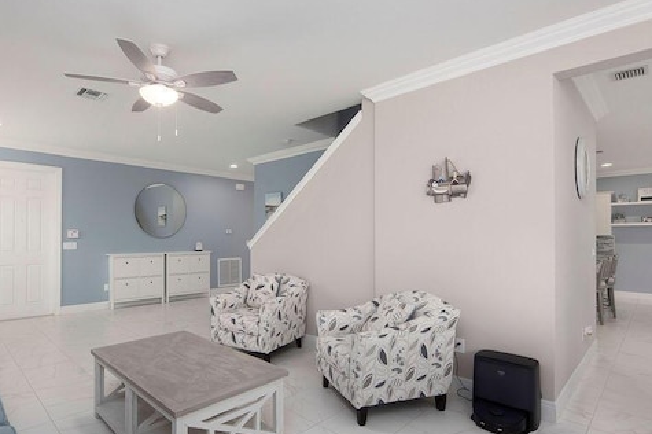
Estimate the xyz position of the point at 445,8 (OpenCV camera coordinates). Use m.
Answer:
(0.71, -1.26, 2.45)

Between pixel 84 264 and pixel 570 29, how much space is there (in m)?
6.57

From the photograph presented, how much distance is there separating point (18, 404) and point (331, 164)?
3455 millimetres

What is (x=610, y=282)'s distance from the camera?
584 cm

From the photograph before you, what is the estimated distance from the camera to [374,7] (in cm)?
238

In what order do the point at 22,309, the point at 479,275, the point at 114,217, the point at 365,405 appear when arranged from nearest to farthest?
the point at 365,405 → the point at 479,275 → the point at 22,309 → the point at 114,217

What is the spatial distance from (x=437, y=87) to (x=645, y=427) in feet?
9.31

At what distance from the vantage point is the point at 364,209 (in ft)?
12.4

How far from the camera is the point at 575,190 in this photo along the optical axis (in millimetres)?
3336

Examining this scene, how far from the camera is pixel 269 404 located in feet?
8.77

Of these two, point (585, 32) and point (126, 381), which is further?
point (585, 32)

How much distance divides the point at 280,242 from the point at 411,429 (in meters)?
2.64

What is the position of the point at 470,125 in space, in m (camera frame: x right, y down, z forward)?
(1.11, -0.70, 3.11)

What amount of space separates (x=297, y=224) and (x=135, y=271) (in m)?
3.53

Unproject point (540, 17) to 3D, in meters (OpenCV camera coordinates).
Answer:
(1.34, -1.26, 2.62)

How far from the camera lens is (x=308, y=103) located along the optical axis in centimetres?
398

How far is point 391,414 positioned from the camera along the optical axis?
2.66 meters

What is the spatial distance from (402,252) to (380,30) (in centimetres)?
178

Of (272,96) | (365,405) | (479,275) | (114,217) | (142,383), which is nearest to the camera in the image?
(142,383)

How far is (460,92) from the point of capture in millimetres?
3186

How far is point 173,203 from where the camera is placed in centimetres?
694

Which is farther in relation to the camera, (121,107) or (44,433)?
(121,107)

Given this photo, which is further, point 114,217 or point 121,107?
point 114,217
